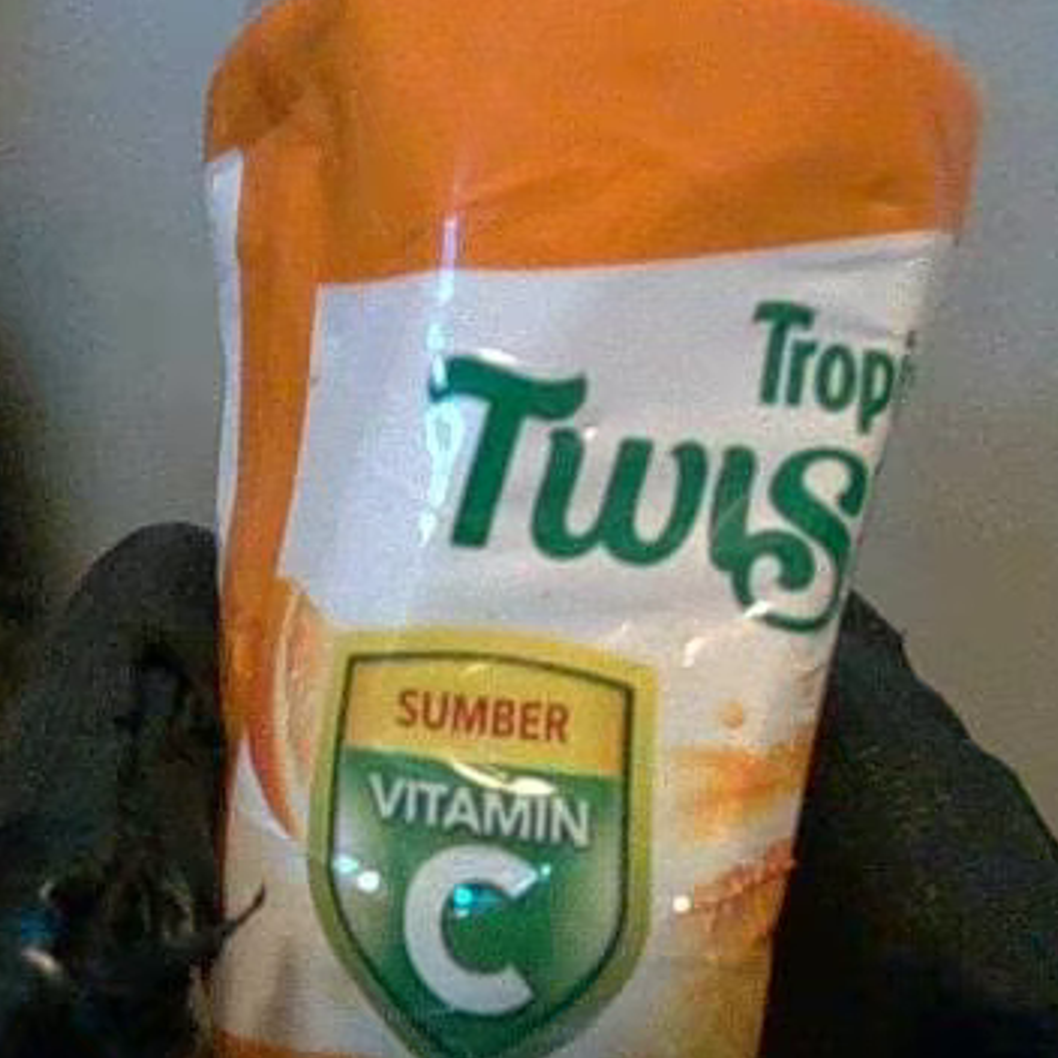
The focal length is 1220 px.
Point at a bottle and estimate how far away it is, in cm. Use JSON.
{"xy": [593, 121], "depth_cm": 5.8}
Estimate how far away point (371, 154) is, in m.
0.060
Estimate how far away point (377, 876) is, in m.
0.061
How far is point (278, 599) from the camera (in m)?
0.065
